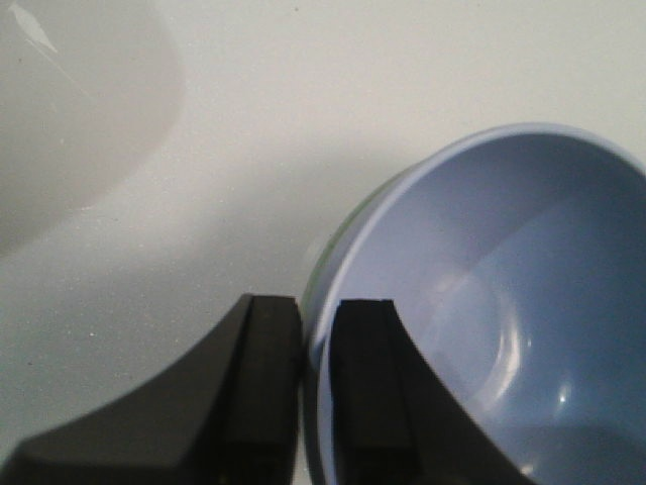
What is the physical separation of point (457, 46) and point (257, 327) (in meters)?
0.169

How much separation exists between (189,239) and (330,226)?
5.8 cm

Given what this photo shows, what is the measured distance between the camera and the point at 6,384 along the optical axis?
19.2 cm

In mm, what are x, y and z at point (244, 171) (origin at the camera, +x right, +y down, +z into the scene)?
(-33, -20, 207)

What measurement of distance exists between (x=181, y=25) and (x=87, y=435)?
0.607ft

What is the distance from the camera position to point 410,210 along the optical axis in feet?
0.523

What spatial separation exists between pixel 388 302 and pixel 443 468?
5.0 cm

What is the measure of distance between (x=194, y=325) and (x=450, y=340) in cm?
10.0

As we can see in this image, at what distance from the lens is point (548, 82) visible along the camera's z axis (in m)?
0.222

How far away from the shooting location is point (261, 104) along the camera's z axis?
210 millimetres

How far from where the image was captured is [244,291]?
0.665 ft

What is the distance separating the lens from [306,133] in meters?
0.211

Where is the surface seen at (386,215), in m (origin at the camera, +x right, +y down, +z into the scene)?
(0.020, -0.001, 0.156)

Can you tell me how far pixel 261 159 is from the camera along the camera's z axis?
0.683ft

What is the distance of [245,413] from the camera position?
3.08 inches

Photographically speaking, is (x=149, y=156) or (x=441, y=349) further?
(x=149, y=156)

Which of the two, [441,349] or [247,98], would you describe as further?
[247,98]

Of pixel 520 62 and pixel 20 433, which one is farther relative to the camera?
pixel 520 62

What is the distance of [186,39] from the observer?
0.211 m

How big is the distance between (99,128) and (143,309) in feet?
0.249

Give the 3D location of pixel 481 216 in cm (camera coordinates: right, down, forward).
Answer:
(5.4, -0.1, 16.8)
